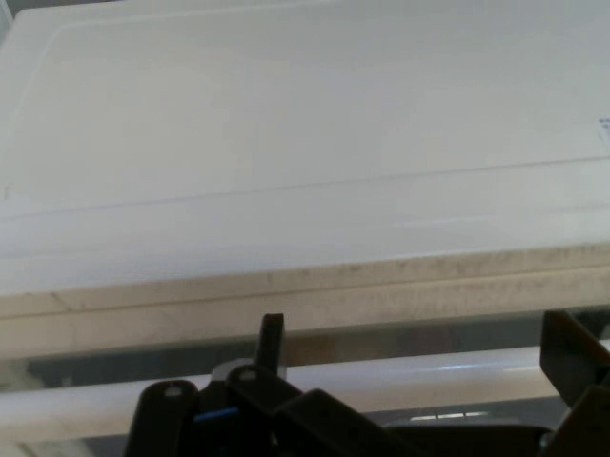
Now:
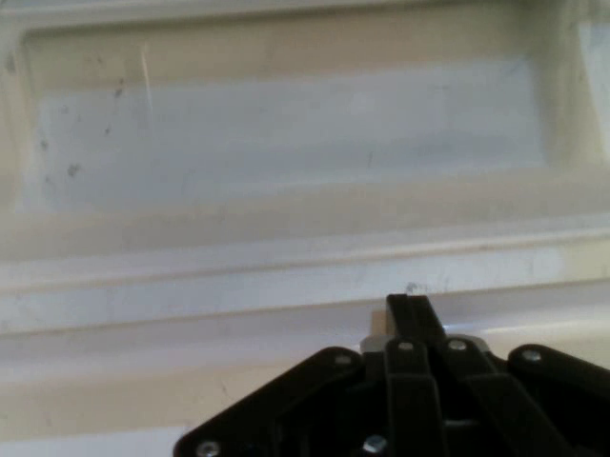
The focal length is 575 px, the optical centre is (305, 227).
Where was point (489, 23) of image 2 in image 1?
out of view
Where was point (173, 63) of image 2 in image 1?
out of view
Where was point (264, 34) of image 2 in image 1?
out of view
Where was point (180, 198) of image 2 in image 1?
out of view
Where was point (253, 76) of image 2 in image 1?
out of view
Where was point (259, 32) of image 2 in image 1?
out of view
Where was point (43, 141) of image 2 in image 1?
out of view
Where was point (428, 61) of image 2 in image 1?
out of view
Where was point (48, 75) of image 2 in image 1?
out of view
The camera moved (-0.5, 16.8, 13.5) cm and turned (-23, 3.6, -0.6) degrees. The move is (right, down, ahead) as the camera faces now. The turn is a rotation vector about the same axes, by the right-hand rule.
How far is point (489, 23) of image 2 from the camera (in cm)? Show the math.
Match in image 1: out of view, so can't triangulate
Estimated depth ≈ 39.4 cm
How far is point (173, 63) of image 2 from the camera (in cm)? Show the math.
Match in image 1: out of view, so can't triangulate
Estimated depth ≈ 38.4 cm
